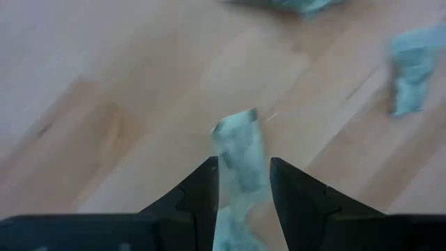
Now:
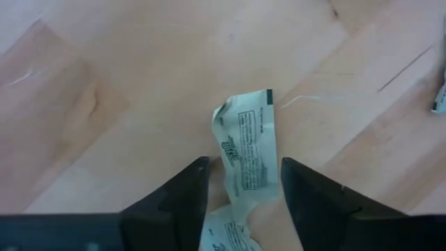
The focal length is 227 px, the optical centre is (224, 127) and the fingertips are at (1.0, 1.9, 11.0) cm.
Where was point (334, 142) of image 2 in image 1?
[312, 146]
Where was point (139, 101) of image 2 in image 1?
[153, 126]
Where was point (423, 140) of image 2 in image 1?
[389, 138]
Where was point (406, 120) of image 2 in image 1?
[371, 124]
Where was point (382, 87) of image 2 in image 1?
[346, 99]
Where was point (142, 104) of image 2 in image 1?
[156, 129]
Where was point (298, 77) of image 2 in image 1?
[274, 98]
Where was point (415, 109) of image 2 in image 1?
[377, 114]
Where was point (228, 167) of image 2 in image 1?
[226, 174]
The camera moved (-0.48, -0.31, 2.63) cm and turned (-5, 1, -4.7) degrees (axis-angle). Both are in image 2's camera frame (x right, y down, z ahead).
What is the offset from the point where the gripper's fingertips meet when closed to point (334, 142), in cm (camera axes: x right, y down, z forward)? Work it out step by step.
Match in image 1: (312, 146)
Lens distortion: small
Without the rotation = (312, 146) rotated by (5, -1, 4.7) degrees = (306, 133)
Shift in x = 306 - 334 = -28 px
Pixels from centre = 306 - 224 = 82 px
Depth = (focal length × move right - pixels from centre × move ahead) / shift = (227 × (-0.48) - 82 × 2.63) / (-28) = (-108.96 - 215.66) / (-28) = -324.62 / (-28) = 11.6 cm
Right of the camera = (x - centre x) × depth / focal length = (334 - 224) × 11.6 / 227 = 5.6 cm
Down from the camera = (y - centre y) × depth / focal length = (142 - 127) × 11.6 / 227 = 0.8 cm
Offset = (right, down, depth) - fingertips = (5.6, 0.8, 11.6) - (1.0, 1.9, 11.0) = (4.6, -1.1, 0.6) cm
Between the fingers? maybe
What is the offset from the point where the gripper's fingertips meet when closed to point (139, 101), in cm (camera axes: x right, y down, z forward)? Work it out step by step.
Match in image 1: (153, 126)
Lens distortion: small
Without the rotation = (153, 126) rotated by (5, -1, 4.7) degrees = (149, 100)
Shift in x = 149 - 139 = 10 px
Pixels from centre = 149 - 224 = -75 px
Depth = (focal length × move right - pixels from centre × move ahead) / shift = (227 × (-0.48) - (-75) × 2.63) / 10 = (-108.96 - (-197.25)) / 10 = 88.29 / 10 = 8.8 cm
Right of the camera = (x - centre x) × depth / focal length = (139 - 224) × 8.8 / 227 = -3.3 cm
Down from the camera = (y - centre y) × depth / focal length = (101 - 127) × 8.8 / 227 = -1.0 cm
Offset = (right, down, depth) - fingertips = (-3.3, -1.0, 8.8) - (1.0, 1.9, 11.0) = (-4.3, -2.9, -2.2) cm
Between the fingers? no
